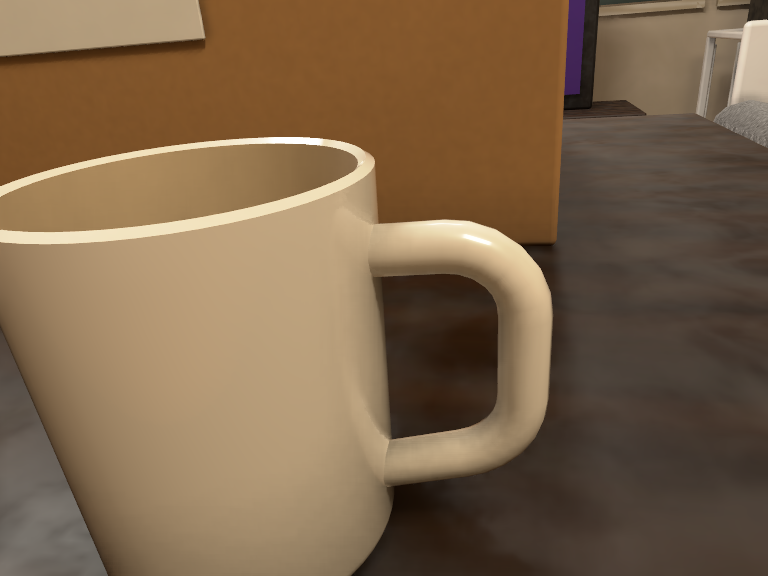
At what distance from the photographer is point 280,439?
10.4cm

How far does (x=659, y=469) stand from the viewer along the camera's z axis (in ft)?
0.518

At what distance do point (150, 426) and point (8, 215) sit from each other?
0.189 feet

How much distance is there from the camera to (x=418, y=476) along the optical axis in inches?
5.26

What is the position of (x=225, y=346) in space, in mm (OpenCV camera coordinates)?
(-26, 10, 93)

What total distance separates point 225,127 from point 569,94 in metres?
2.474

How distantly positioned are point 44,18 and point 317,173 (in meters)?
0.266

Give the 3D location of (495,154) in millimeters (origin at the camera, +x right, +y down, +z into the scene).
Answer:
(59, -71, 300)

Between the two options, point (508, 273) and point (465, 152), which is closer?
point (508, 273)

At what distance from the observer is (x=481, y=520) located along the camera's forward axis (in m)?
0.146

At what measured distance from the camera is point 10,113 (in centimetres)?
34.4

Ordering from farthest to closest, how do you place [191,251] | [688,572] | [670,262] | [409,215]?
[409,215] > [670,262] > [688,572] > [191,251]

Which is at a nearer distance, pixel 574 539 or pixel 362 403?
pixel 362 403

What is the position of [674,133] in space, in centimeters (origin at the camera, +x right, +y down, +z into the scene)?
(29.5, -15.7, 57.7)

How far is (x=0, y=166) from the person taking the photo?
1.184ft

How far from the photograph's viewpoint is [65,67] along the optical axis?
32.5 centimetres

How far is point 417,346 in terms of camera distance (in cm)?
22.9

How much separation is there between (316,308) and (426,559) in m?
0.075

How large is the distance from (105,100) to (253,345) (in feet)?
0.974

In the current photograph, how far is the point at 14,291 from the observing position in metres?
0.090

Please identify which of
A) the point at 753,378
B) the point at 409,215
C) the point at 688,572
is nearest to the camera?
the point at 688,572

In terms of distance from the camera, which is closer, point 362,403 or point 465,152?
point 362,403

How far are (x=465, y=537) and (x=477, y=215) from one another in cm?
20.4
